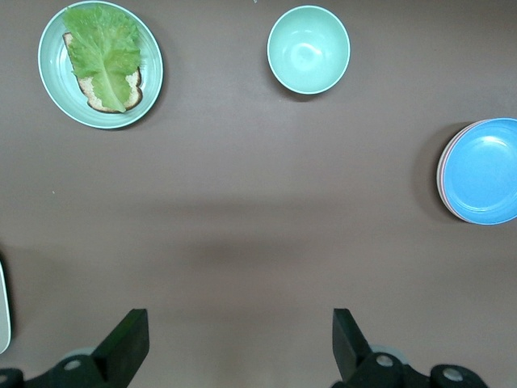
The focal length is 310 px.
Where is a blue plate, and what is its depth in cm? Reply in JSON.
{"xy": [480, 170], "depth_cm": 59.5}
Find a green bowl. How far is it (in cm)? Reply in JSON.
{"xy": [308, 42], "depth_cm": 53.5}
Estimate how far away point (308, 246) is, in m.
0.612
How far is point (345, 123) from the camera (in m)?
0.574
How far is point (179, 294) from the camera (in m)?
0.614
